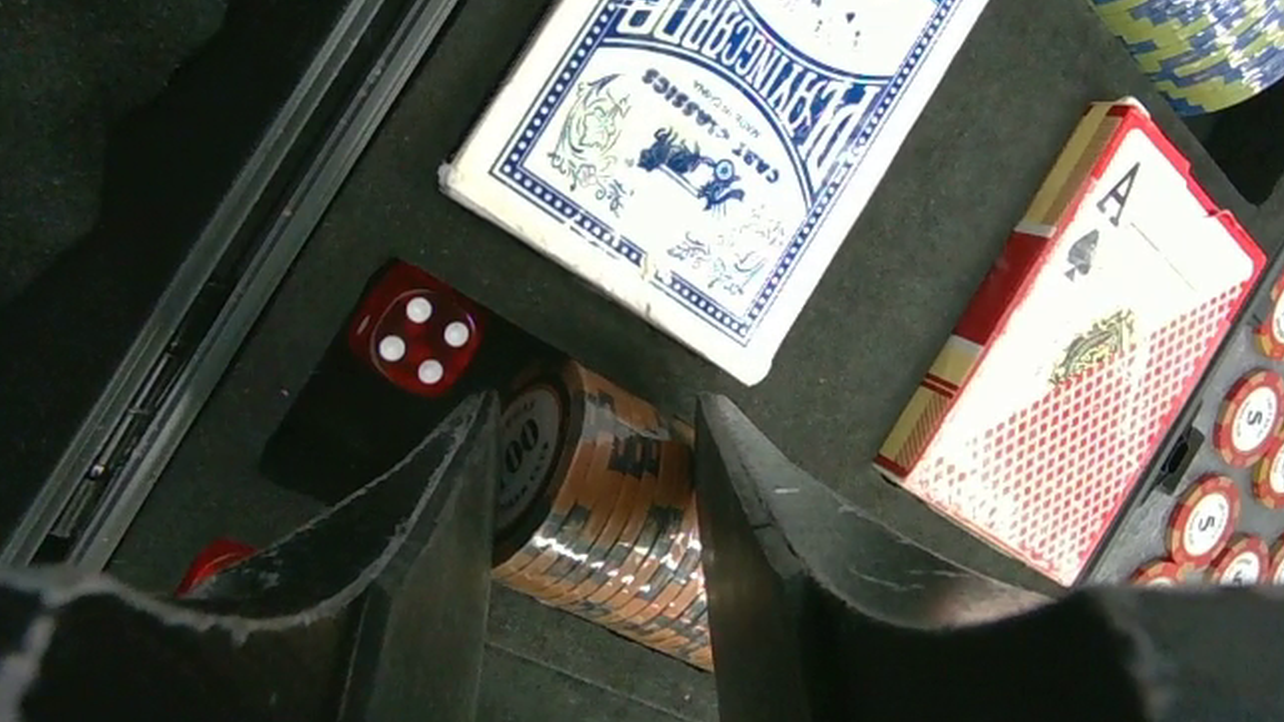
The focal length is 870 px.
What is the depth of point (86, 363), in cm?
11.6
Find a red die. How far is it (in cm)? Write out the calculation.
Position in the image: (417, 318)
Edges: (385, 378), (447, 285)
Apparent size = √((447 − 385)² + (378 − 285)²) = 112 px
Real size ≈ 1.9 cm
Distance = focal length × real size / apparent size = 870 × 1.9 / 112 = 14.8 cm
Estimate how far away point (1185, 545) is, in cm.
33.4
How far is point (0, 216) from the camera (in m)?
0.110
